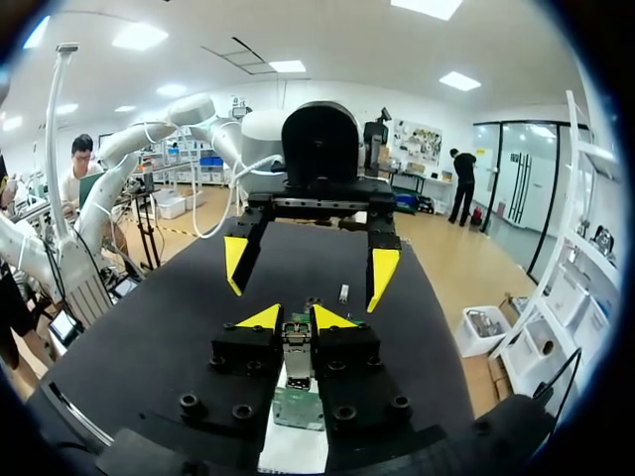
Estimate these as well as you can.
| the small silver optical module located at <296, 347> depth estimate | 8.9 cm |
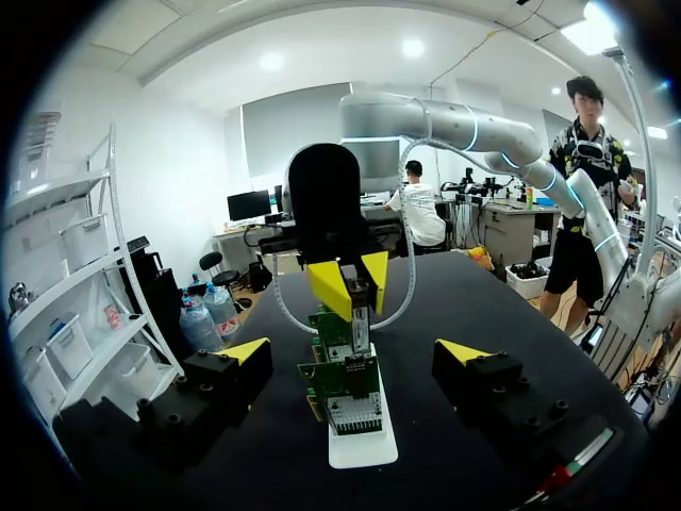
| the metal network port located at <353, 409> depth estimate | 17.8 cm |
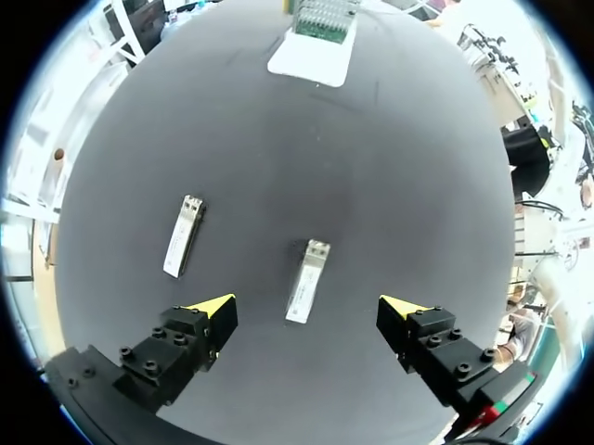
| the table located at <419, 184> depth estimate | 15.9 cm |
